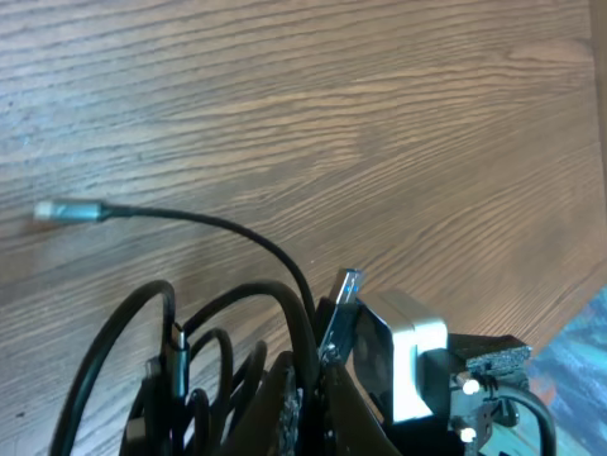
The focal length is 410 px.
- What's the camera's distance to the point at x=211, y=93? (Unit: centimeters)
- 30 cm
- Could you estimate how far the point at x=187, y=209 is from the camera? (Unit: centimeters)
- 30 cm
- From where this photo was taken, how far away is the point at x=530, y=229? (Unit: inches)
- 22 in
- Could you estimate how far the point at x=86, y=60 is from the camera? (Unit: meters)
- 0.26 m
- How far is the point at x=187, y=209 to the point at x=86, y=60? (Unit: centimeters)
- 11 cm
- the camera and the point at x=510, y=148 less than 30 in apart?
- yes
